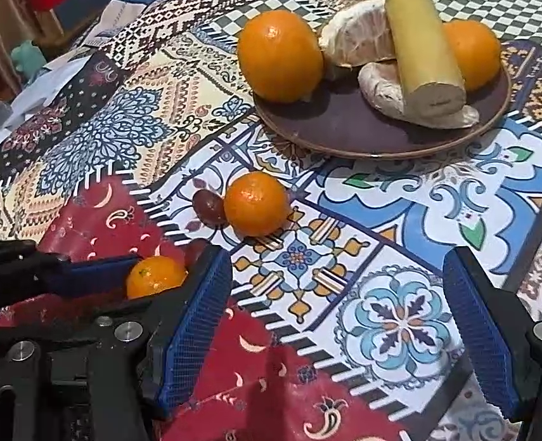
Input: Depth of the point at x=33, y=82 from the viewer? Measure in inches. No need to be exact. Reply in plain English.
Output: The range from the camera to the point at x=33, y=82 is 32 inches.
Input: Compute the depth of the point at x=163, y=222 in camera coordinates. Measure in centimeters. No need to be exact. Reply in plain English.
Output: From the viewpoint of this photo, the point at x=163, y=222 is 24 centimeters away.
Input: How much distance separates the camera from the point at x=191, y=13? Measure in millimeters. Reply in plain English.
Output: The camera is separated from the point at x=191, y=13 by 417 millimeters.
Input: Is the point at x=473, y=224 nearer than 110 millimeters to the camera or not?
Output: no
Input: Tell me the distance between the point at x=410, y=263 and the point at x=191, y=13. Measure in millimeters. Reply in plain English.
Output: The 3D distance between the point at x=410, y=263 and the point at x=191, y=13 comes to 389 millimeters.
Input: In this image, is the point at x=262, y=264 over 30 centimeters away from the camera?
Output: no
